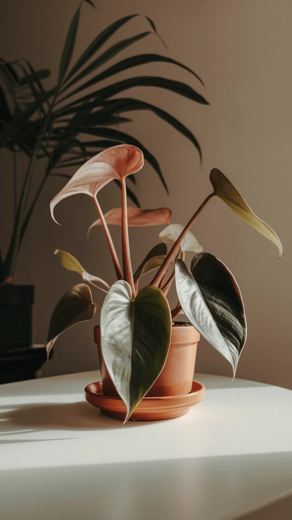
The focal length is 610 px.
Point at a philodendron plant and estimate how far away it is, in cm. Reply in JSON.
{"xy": [148, 303], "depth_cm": 72.7}
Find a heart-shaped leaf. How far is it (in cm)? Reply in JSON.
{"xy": [135, 340], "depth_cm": 68.7}
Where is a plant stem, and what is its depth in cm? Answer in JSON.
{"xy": [126, 241], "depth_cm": 85.4}
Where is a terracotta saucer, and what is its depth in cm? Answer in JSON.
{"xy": [146, 404], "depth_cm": 79.5}
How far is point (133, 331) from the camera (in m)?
0.695
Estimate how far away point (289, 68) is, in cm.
126.4
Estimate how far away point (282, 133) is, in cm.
128.0
